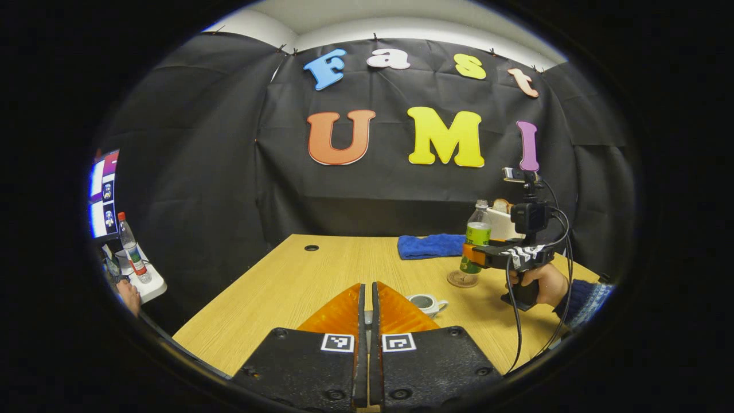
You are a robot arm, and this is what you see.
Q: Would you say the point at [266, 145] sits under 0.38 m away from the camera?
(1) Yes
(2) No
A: 2
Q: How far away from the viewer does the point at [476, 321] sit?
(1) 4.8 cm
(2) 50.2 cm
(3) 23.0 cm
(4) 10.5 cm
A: 3
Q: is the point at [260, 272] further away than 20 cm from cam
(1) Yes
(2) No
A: 1
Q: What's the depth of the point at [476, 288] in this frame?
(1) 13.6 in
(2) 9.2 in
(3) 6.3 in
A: 1
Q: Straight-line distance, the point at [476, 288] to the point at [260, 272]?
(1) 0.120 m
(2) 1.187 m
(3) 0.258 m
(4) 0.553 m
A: 4
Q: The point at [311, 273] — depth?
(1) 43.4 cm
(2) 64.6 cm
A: 1
